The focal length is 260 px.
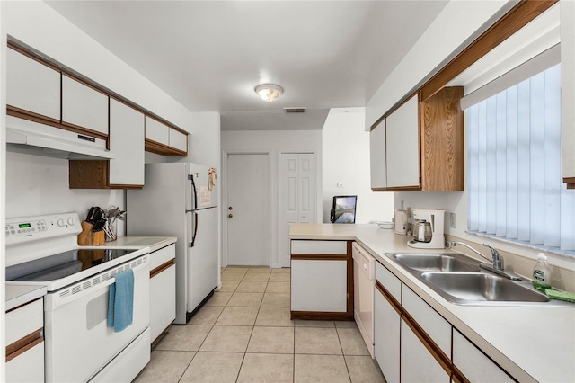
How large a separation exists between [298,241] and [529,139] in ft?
6.17

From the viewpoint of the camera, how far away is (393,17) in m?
1.58

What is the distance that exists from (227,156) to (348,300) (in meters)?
3.20

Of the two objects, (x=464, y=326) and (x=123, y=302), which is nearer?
(x=464, y=326)

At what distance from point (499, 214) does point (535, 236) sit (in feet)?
0.85

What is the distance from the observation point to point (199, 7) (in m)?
1.52

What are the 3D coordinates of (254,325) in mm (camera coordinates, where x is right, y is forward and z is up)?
(-328, 2652, -1336)

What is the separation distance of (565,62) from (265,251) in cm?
441

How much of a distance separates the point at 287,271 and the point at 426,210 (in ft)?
9.61

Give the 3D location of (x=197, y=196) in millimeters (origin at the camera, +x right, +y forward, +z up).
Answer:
(-977, 2865, -53)

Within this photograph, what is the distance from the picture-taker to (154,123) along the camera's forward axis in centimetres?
269

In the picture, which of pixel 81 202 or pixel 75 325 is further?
pixel 81 202

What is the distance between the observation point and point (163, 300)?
234 centimetres

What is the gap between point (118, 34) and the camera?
1775 millimetres

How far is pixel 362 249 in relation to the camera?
7.42ft

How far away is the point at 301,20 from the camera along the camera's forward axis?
162cm

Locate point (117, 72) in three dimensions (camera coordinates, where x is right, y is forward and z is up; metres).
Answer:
(-1.33, 2.07, 0.93)

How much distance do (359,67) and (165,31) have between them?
1.51 metres

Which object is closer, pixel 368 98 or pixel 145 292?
pixel 145 292

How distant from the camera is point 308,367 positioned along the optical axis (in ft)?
6.61

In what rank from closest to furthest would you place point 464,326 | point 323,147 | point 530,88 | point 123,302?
point 464,326 → point 530,88 → point 123,302 → point 323,147

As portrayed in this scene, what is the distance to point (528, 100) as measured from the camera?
132 centimetres

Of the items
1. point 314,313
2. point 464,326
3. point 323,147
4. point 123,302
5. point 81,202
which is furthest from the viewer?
point 323,147
